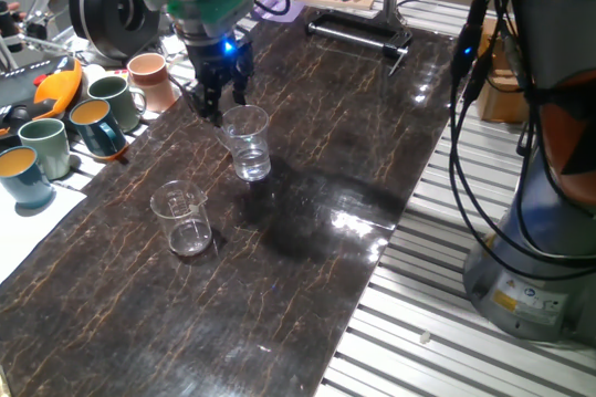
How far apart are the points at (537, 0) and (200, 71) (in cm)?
47.5
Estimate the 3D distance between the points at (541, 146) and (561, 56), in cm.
9.5
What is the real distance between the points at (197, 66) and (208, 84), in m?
0.035
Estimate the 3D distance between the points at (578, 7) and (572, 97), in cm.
8.1
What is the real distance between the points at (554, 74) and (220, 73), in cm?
48.3
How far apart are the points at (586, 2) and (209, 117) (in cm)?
56.8
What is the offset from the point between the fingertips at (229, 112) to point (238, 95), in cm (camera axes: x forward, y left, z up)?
0.3, -1.5, 2.9
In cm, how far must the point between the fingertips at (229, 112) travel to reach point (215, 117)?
4.3
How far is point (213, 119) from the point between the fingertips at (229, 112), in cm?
4.5
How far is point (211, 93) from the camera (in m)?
0.806
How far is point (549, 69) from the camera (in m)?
0.483
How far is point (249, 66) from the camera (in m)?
0.837
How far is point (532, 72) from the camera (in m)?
0.505
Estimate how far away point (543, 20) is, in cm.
46.8
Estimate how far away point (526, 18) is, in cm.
48.5
